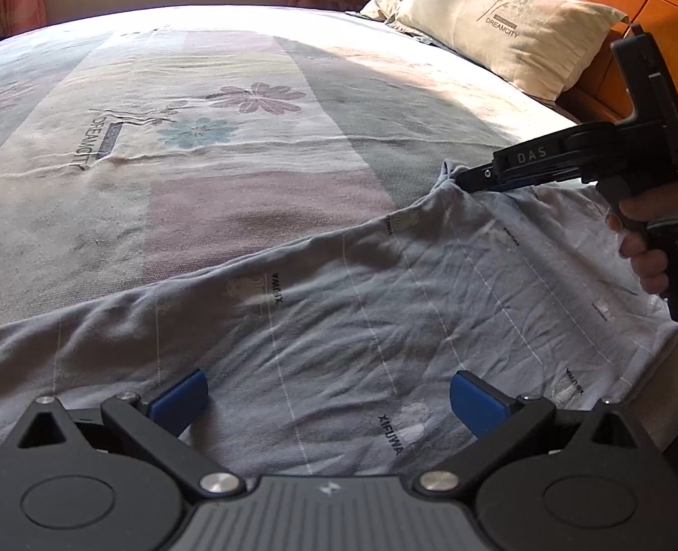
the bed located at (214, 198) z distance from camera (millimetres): 235
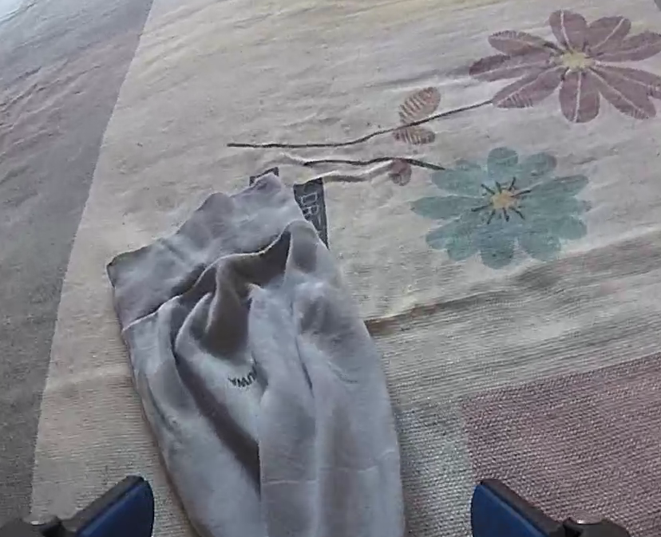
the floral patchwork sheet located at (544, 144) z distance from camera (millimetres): 249
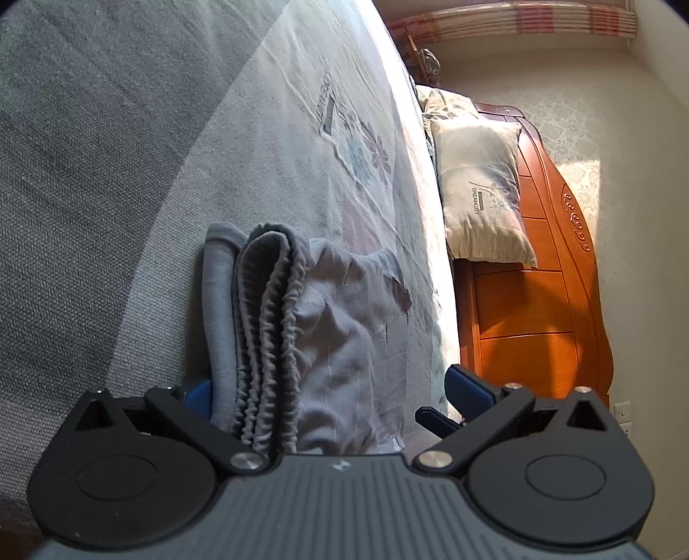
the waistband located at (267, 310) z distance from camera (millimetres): 133
